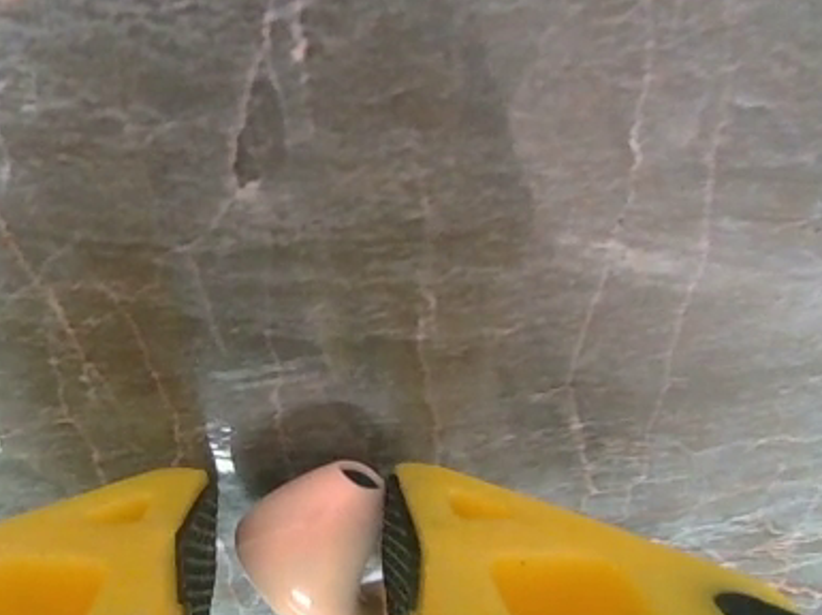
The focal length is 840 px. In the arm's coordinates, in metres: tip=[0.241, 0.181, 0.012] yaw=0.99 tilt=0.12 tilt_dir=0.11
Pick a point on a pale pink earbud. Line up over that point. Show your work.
Pale pink earbud: at (314, 549)
Going straight down, the gripper lands at: (300, 501)
Offset right in the image ≈ 0.002 m
Offset up in the image ≈ 0.001 m
Image right, in the arm's axes = (cos(yaw), sin(yaw)) = (cos(0.99), sin(0.99)) = (0.549, 0.836)
Image up, in the arm's axes = (-sin(yaw), cos(yaw)) = (-0.836, 0.549)
Move = offset right × image right + offset up × image up = 0.002 × (0.549, 0.836) + 0.001 × (-0.836, 0.549) = (0.000, 0.002) m
New position = tip + move = (0.241, 0.181) + (0.000, 0.002) = (0.241, 0.183) m
Length of the move = √(0.000² + 0.002²) = 0.002 m
Lined up already (within 0.02 m)? 0.002 < 0.02, so yes
